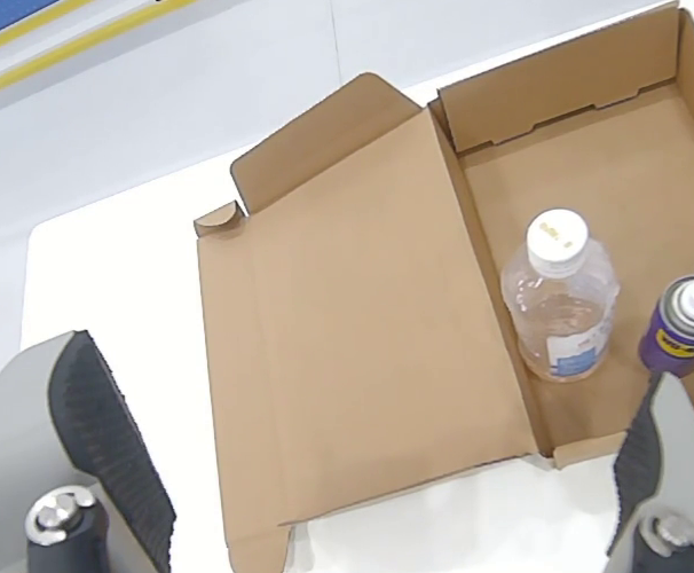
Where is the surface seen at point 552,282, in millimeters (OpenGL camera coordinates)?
(110, 3, -288)

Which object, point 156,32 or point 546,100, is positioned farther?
point 156,32

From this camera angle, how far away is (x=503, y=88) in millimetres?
481

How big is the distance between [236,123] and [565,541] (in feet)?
5.67

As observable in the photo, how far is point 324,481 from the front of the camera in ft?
1.38

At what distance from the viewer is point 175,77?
2.07 metres

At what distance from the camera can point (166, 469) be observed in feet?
1.67

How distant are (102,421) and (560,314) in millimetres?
263

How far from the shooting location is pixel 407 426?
0.40m

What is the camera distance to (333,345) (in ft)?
1.51

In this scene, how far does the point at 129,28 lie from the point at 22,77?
0.54 meters

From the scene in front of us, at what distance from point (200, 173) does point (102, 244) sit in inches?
5.49

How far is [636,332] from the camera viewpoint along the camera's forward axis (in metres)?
0.41

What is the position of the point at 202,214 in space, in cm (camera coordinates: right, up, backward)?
(-15.4, 7.5, -61.5)

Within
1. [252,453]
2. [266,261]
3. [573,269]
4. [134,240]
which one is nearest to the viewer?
[573,269]

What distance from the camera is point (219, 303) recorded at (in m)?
0.55

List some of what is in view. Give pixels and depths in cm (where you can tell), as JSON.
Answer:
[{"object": "purple spray can", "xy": [685, 323], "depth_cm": 30.8}, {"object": "clear bottle", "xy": [558, 299]}]
